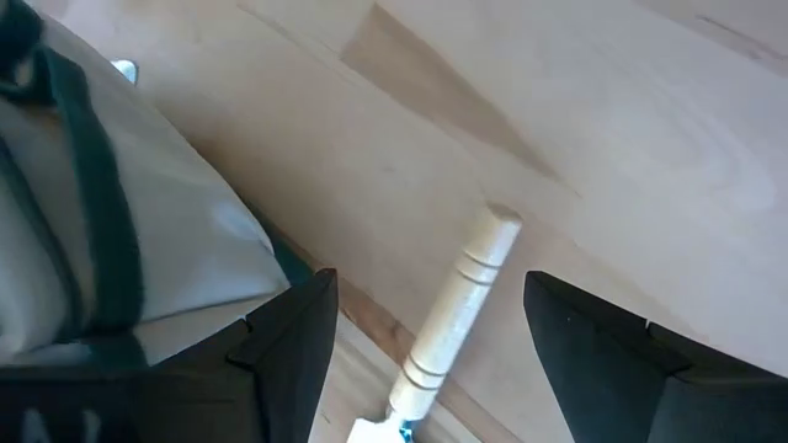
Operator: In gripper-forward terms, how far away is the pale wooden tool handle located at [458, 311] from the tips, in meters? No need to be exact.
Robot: approx. 0.04 m
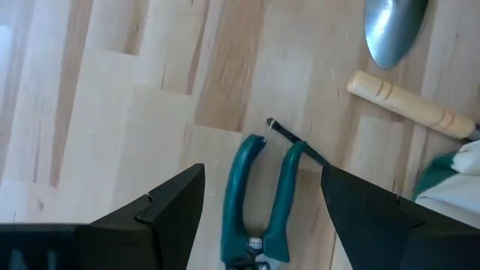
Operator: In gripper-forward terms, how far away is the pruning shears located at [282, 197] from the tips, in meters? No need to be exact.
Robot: approx. 0.05 m
